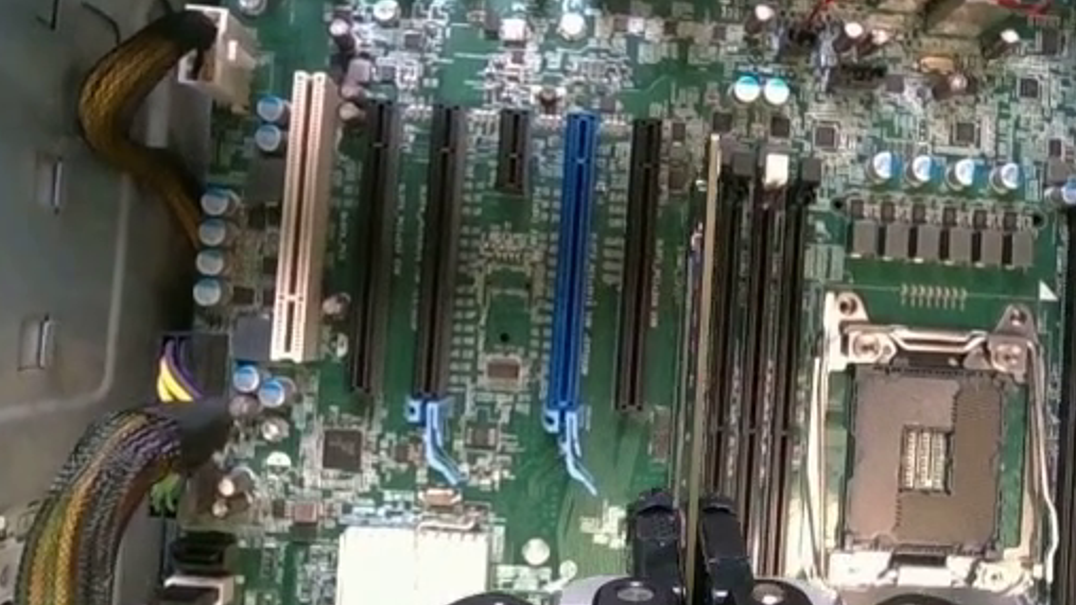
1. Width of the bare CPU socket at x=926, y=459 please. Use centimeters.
It's about 4.7 centimeters across.
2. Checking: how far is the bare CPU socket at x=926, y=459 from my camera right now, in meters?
The camera is 0.263 meters from the bare CPU socket at x=926, y=459.
